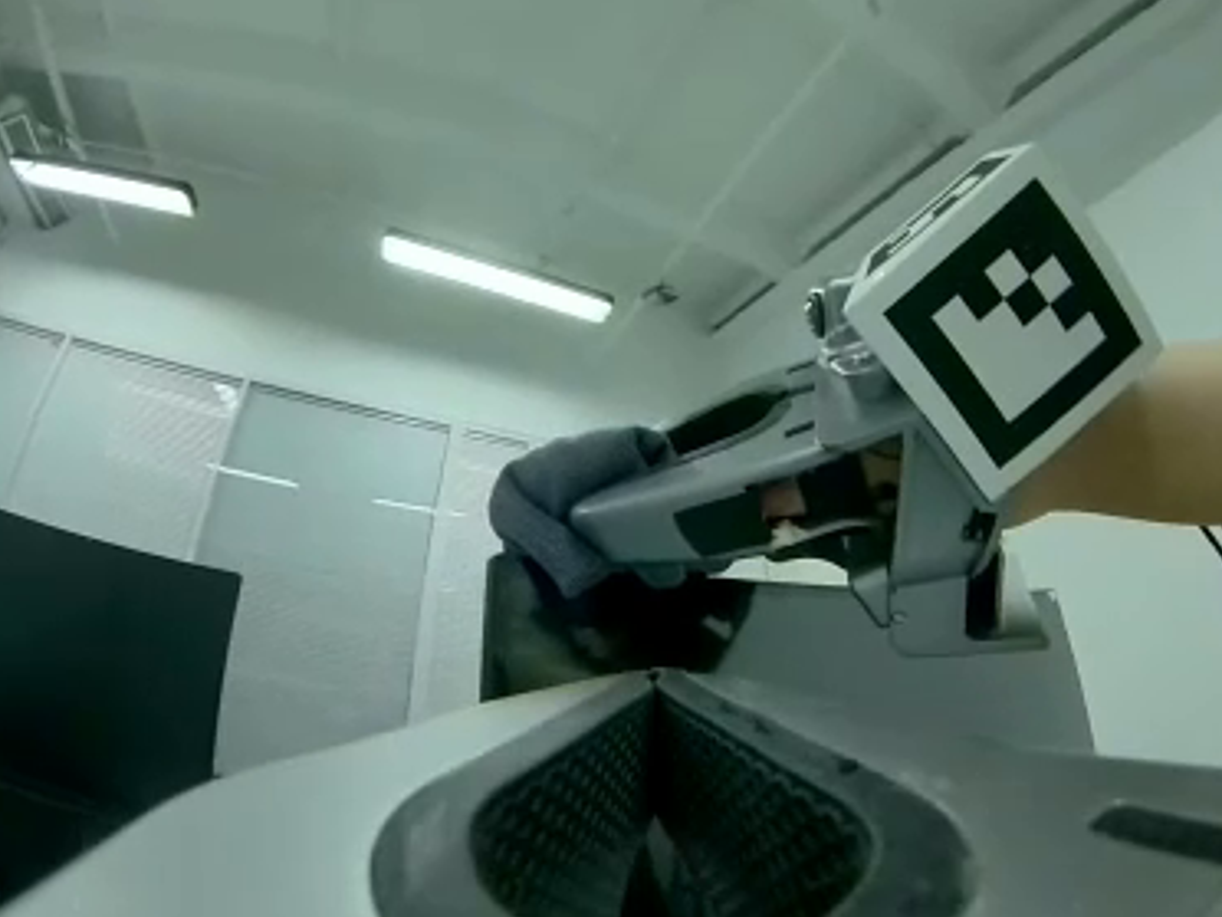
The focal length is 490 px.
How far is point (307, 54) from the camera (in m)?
1.805
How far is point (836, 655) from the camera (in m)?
0.218
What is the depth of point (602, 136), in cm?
238.6
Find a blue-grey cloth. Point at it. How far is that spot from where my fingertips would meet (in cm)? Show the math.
Where the fingertips would meet: pixel (674, 660), depth: about 11.0 cm
Blue-grey cloth: pixel (537, 494), depth: about 18.9 cm
Ahead = object depth - fingertip depth = 18.9 - 11.0 = 7.9 cm
Right of the fingertips: about -4.8 cm
Down from the fingertips: about -2.9 cm
Straight-line distance = sqrt(ahead^2 + right^2 + down^2) = sqrt(7.9^2 + (-4.8)^2 + (-2.9)^2) = 9.7 cm
